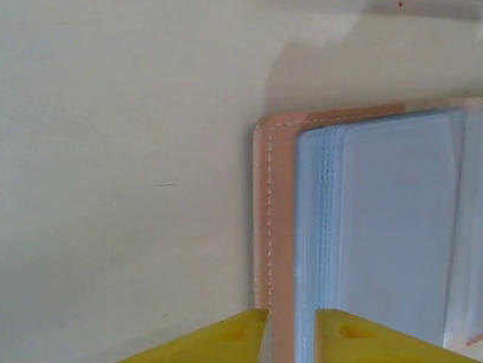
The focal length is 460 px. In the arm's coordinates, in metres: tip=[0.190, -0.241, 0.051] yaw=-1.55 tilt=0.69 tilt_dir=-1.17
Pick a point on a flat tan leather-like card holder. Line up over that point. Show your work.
Flat tan leather-like card holder: at (425, 220)
Going straight down, the gripper lands at: (208, 271)
Error right in the picture ≈ 0.071 m
Error up in the picture ≈ 0.003 m
Picture right, in the arm's axes = (cos(yaw), sin(yaw)) = (cos(-1.55), sin(-1.55)) = (0.021, -1.000)
Picture up, in the arm's axes = (-sin(yaw), cos(yaw)) = (1.000, 0.021)
Move = error right × picture right + error up × picture up = 0.071 × (0.021, -1.000) + 0.003 × (1.000, 0.021) = (0.004, -0.071) m
Goal = tip + move = (0.190, -0.241) + (0.004, -0.071) = (0.194, -0.312) m
Distance to move = √(0.004² + (-0.071)²) = 0.071 m
Lined up to begin with (within 0.02 m)? 0.071 ≥ 0.02, so no
